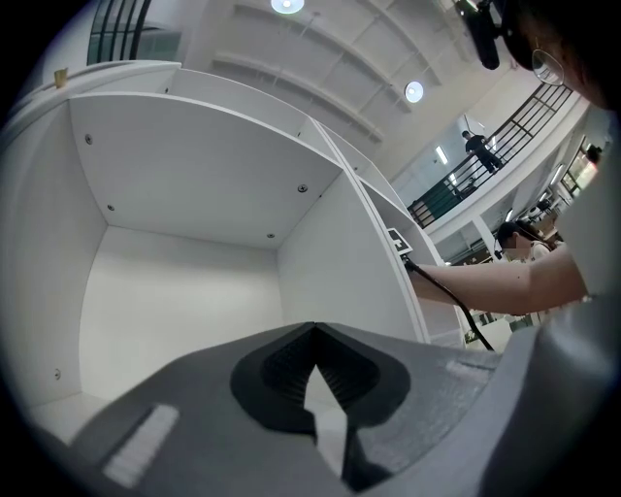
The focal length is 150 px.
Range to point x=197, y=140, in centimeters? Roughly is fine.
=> Around 11cm
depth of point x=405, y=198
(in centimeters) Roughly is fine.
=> Around 382cm
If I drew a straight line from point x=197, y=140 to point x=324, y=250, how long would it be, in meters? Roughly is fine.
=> Around 0.21m
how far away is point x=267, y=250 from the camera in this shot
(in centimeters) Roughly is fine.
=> Around 33cm
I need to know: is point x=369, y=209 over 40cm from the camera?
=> No
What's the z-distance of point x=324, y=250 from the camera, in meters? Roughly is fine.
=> Around 0.20m
